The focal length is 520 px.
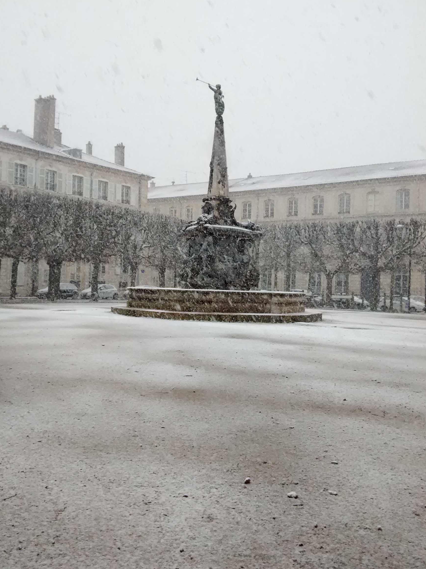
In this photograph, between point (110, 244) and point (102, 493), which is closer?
point (102, 493)

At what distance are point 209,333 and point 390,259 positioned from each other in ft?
86.2

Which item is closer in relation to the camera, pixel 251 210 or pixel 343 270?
pixel 343 270

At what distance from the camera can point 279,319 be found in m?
14.0

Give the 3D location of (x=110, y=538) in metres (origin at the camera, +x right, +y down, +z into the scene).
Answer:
(-0.41, 1.01, 2.10)

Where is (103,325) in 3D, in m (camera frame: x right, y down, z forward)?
(-2.39, 0.88, 11.39)

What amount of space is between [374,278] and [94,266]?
1823 centimetres

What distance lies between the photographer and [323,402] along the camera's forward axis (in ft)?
15.0

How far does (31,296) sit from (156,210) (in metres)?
25.9

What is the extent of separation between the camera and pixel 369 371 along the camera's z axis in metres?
6.21

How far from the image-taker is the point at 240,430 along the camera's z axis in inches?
142

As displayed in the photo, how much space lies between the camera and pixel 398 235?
34453 millimetres

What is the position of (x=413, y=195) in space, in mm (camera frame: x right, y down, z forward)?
(16856, -7442, 44088)

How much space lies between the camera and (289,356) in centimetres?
722

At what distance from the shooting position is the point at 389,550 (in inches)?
81.7

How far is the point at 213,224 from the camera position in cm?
1617

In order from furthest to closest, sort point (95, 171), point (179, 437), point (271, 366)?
point (95, 171)
point (271, 366)
point (179, 437)

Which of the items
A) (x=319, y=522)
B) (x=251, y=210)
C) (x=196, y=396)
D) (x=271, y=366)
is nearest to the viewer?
(x=319, y=522)

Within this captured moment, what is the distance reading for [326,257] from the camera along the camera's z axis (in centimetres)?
3654

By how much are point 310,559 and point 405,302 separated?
37417 mm

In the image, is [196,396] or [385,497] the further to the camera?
[196,396]

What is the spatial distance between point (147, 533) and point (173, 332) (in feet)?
25.8

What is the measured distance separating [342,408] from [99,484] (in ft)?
7.79
